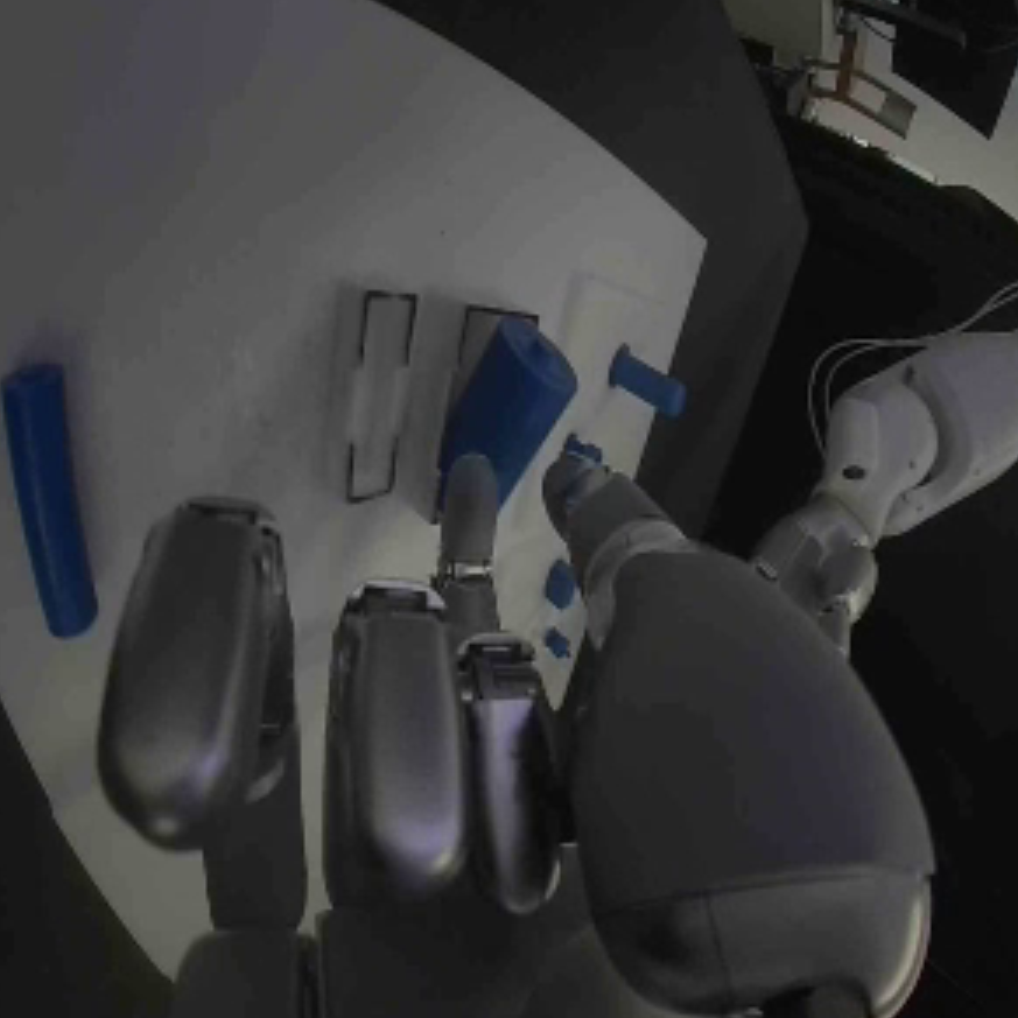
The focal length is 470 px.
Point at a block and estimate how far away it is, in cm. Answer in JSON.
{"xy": [498, 390], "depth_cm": 15.0}
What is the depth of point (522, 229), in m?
0.17
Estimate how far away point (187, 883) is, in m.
0.14
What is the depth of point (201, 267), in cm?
8.6
